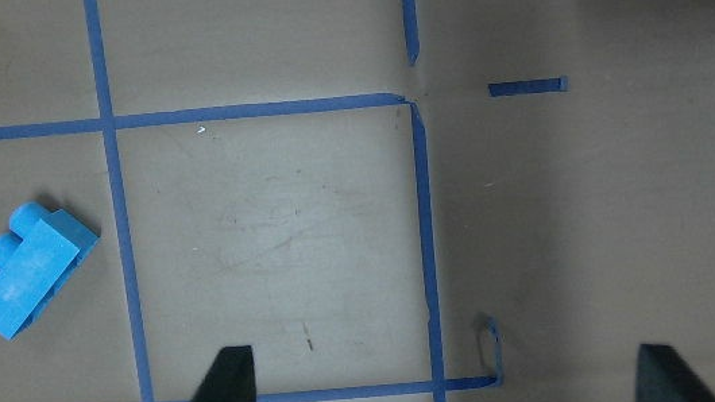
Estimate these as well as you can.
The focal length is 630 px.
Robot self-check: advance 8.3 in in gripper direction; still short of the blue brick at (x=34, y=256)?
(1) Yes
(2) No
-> (1)
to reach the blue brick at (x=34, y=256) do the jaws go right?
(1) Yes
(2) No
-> (2)
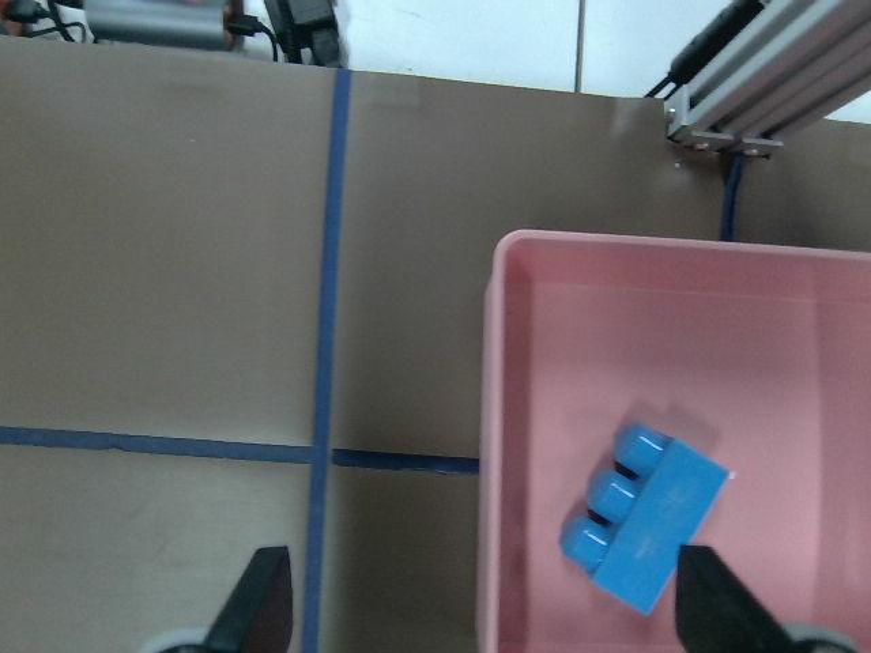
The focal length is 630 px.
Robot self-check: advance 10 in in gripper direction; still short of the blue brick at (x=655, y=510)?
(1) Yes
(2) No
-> (2)
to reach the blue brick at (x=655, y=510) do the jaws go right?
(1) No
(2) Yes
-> (2)
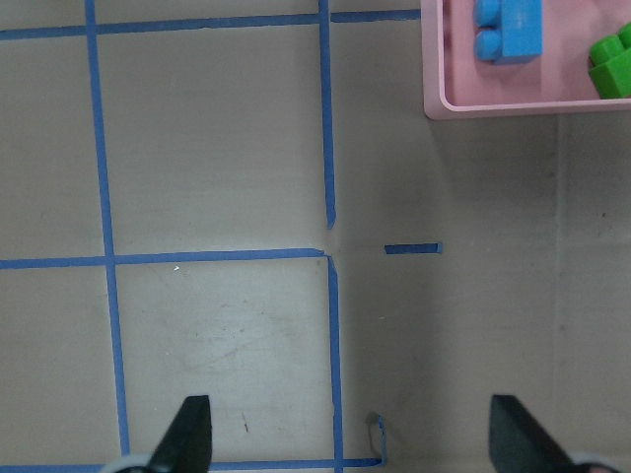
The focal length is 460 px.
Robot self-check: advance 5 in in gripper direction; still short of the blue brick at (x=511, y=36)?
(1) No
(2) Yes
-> (2)
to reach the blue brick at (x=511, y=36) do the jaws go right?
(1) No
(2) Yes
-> (2)
